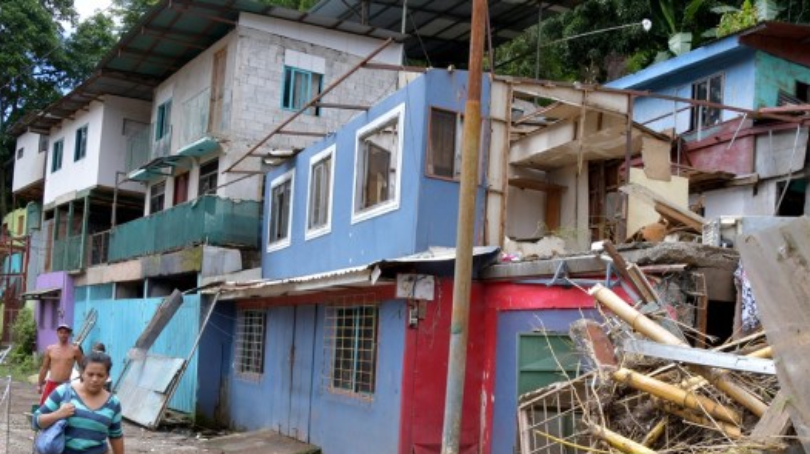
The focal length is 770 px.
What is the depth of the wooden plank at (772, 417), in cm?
388.9
